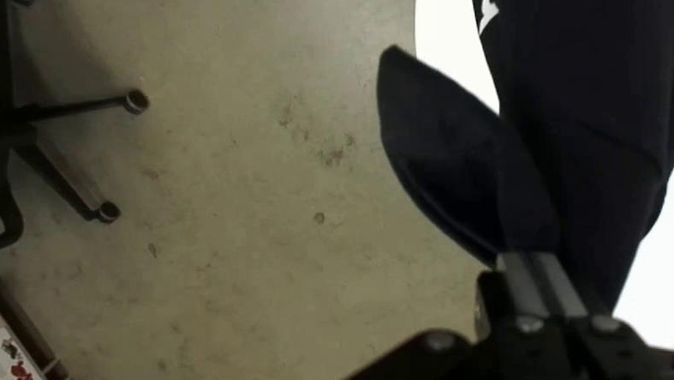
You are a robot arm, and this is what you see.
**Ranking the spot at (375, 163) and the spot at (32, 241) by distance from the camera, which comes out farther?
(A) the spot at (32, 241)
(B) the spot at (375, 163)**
(A)

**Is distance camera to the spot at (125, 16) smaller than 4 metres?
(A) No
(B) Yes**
(B)

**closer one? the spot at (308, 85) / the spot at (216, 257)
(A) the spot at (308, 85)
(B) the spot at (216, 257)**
(A)

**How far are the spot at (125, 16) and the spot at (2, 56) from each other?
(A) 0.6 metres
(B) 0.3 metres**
(B)

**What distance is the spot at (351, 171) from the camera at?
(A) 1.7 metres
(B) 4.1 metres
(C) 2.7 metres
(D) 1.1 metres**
(A)

